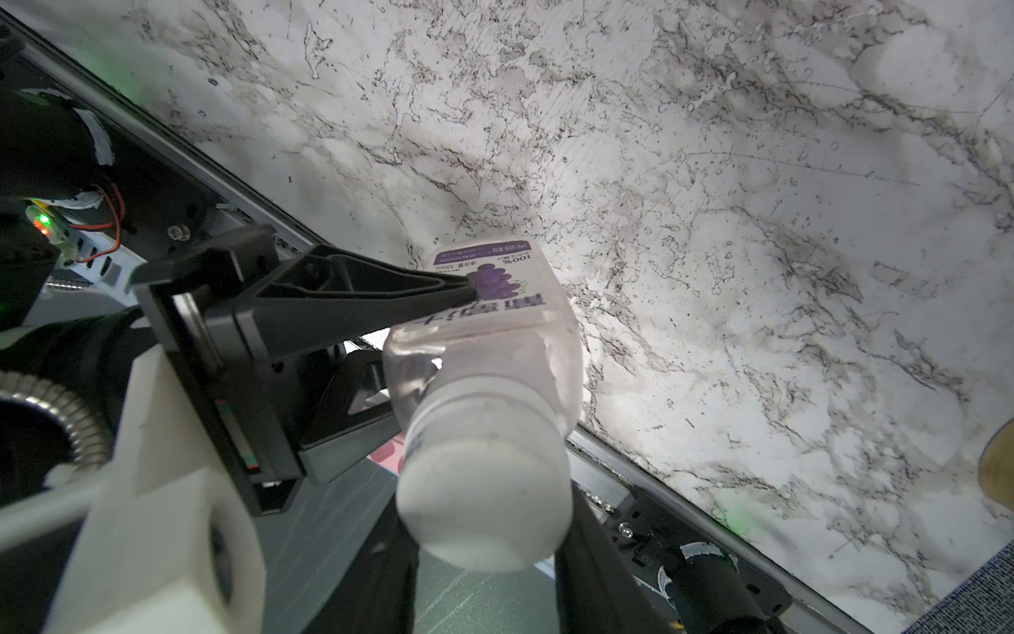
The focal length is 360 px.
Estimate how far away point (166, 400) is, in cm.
10.3
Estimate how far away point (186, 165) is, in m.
0.260
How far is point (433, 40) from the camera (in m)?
0.243
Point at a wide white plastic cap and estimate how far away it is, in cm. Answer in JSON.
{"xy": [484, 485], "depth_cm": 7.3}
